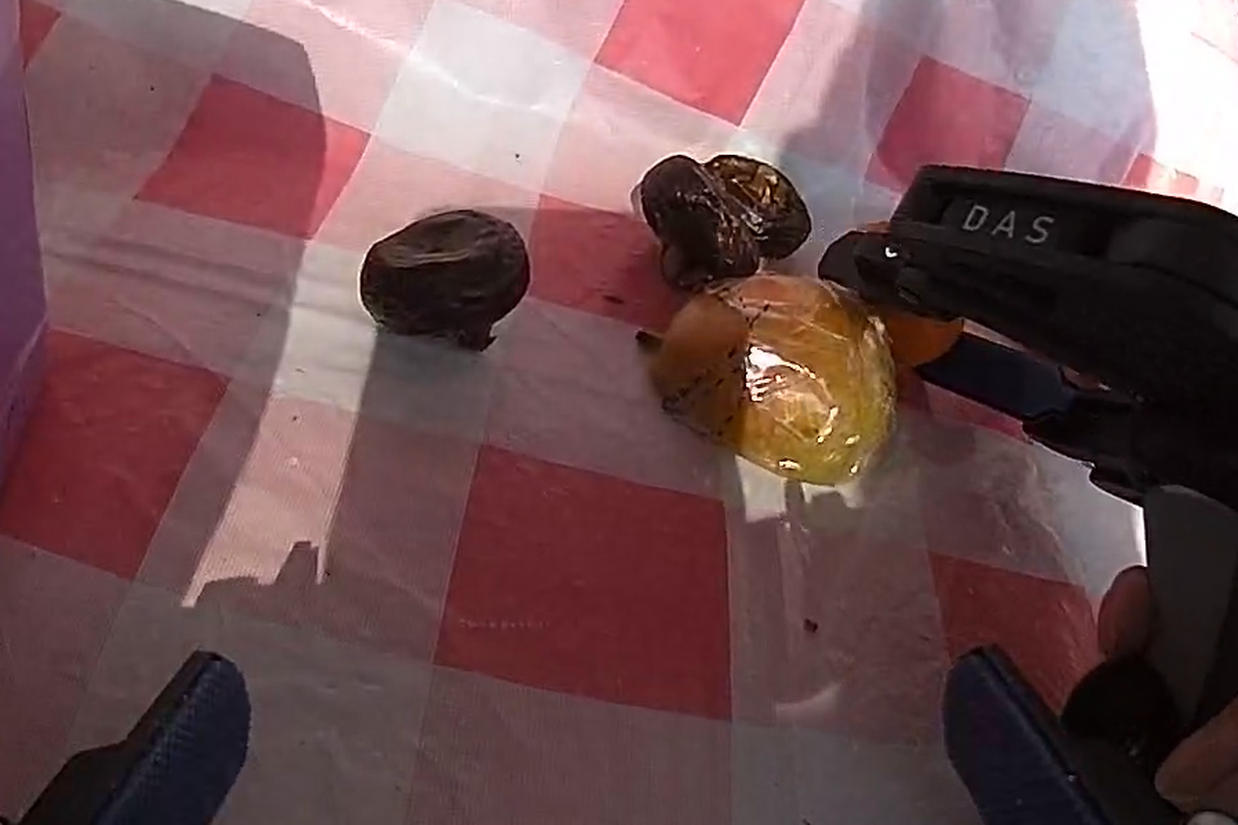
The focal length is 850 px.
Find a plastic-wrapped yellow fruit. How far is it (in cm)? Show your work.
Pixel: (775, 364)
Endpoints: (680, 310), (890, 430)
Span in pixels = √((890 - 680)² + (430 - 310)²) = 242 px
Physical span ≈ 6.0 cm
Distance = focal length × physical span / span in pixels = 850 × 6.0 / 242 = 21.1 cm
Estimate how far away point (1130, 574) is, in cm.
13.3
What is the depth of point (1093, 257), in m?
0.117
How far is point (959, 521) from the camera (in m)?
0.211
